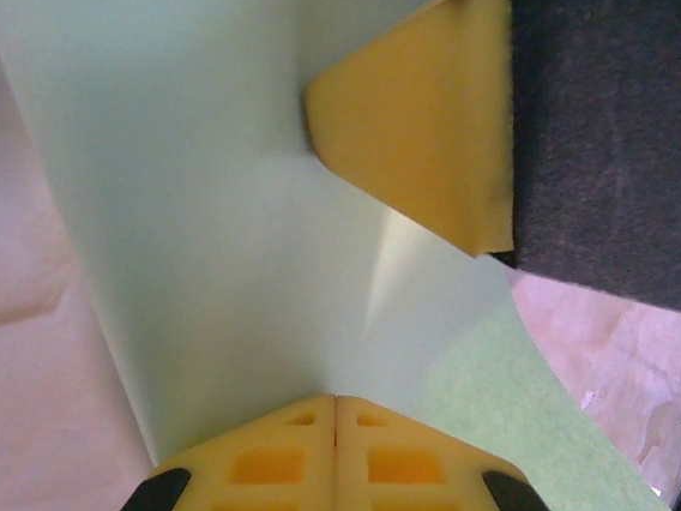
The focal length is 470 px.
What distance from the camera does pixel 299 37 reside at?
0.080 metres

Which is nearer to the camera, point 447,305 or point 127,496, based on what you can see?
point 127,496

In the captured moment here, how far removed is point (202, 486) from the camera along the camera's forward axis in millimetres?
61

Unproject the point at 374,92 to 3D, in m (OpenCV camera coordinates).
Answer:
(0.005, -0.022, 0.064)

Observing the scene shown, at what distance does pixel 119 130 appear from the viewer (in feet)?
0.209

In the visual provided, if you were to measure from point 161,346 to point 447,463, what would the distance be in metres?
0.046

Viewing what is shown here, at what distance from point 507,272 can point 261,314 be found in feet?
0.263

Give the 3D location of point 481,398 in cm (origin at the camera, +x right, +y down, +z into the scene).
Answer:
(3.9, 4.0, 13.1)

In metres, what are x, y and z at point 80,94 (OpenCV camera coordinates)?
(-0.034, -0.021, 0.060)

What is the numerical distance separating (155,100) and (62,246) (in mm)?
24

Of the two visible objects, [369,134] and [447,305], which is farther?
[447,305]

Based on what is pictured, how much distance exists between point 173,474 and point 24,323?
0.092 feet

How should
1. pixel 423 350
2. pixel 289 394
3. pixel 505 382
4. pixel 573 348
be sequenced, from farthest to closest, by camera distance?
pixel 573 348 → pixel 505 382 → pixel 423 350 → pixel 289 394

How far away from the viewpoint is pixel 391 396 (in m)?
0.107

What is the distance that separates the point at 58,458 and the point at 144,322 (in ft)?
0.071

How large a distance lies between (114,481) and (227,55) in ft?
0.219

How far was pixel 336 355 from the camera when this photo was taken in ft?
0.311

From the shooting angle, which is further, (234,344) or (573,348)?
(573,348)

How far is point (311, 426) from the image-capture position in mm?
79

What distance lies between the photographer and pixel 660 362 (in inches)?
9.36

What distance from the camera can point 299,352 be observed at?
0.291 feet

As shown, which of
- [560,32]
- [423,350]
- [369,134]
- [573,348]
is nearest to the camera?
[560,32]

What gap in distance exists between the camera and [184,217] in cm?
7.1
